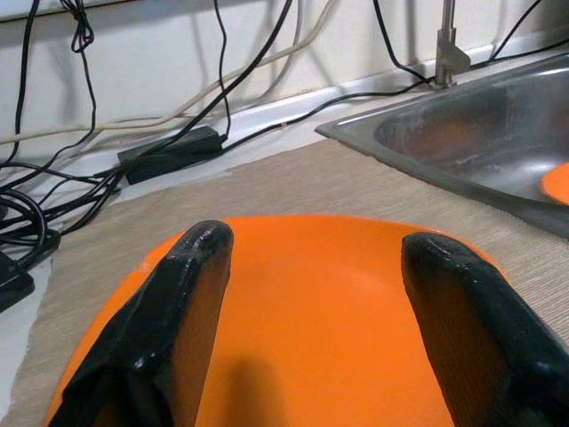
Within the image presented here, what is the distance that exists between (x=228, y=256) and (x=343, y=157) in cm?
33.4

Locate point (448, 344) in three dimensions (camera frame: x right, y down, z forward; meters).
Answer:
(0.035, 0.028, 0.077)

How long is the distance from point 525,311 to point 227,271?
7.1 cm

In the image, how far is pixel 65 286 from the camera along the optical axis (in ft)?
0.931

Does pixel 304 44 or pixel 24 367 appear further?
pixel 304 44

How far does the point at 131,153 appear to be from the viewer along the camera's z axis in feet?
1.544

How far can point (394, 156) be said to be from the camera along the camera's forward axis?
0.394 m

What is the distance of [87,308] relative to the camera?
25.4 cm

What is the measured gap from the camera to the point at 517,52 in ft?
2.290

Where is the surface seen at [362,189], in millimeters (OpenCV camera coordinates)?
(69, -23, 336)

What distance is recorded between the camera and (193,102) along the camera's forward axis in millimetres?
490

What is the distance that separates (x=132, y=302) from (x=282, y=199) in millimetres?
282

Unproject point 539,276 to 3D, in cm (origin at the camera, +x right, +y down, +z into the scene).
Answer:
(14.4, 3.5, 20.6)

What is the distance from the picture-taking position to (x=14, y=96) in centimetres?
42.7

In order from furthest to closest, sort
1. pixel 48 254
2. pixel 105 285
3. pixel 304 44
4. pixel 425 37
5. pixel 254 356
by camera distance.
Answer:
1. pixel 425 37
2. pixel 304 44
3. pixel 48 254
4. pixel 105 285
5. pixel 254 356

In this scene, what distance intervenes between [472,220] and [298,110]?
1.201ft

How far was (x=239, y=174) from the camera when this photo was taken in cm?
42.2

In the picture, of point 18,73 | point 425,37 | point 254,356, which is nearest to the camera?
point 254,356

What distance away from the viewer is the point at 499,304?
65 mm

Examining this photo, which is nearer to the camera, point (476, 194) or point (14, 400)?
point (14, 400)

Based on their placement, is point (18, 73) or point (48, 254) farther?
point (18, 73)

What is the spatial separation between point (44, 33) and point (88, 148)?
0.451 ft

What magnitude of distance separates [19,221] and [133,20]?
0.276 m
